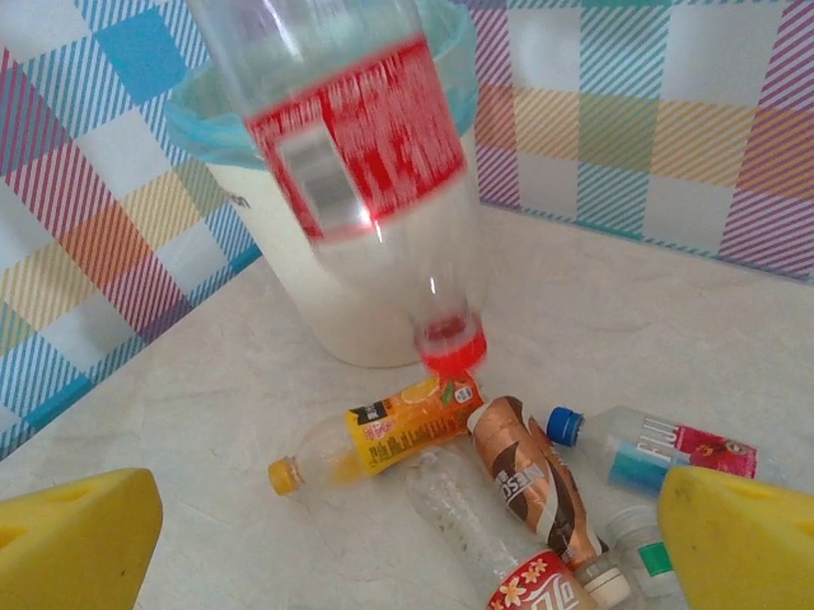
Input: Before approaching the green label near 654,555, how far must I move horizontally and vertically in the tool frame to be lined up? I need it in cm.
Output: Move the gripper 16.5 cm to the right and 21.9 cm down.
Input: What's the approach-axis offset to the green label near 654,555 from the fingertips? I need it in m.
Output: Roughly 0.153 m ahead of the tips.
